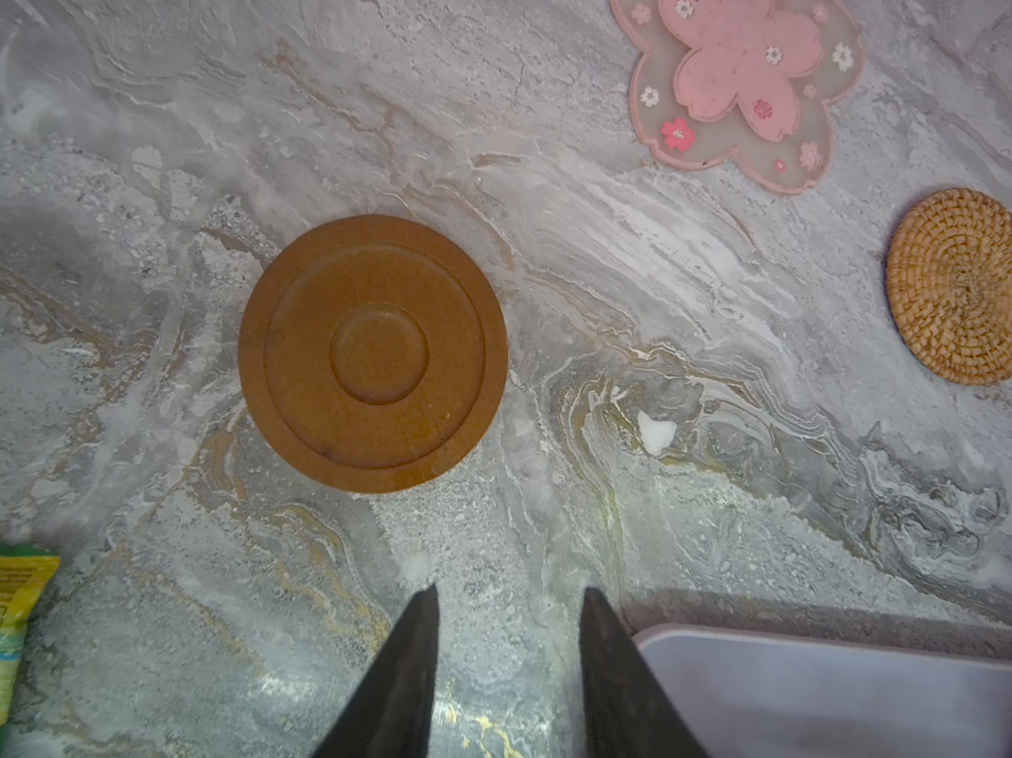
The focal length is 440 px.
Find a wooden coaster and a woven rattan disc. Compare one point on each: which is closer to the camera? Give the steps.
Wooden coaster: pixel (374, 325), depth ≈ 18.9 cm
Woven rattan disc: pixel (961, 265), depth ≈ 25.1 cm
Depths: 18.9 < 25.1
Answer: wooden coaster
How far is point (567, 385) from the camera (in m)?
0.209
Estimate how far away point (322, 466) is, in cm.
17.8
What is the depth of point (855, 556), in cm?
23.0
